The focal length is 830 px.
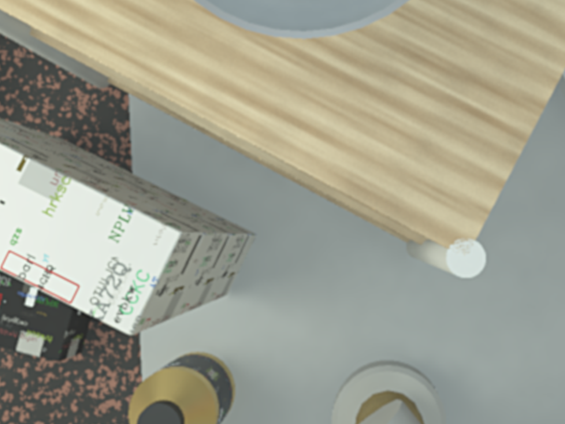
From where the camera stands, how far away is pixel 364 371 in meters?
0.654

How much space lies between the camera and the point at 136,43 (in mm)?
365

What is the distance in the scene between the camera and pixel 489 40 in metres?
0.350

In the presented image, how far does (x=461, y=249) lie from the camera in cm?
34.9

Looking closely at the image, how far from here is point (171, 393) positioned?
0.590 metres

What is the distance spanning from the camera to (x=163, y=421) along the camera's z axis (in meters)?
0.569

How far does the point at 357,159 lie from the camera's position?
0.354 meters

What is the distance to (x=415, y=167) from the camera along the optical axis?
13.84 inches
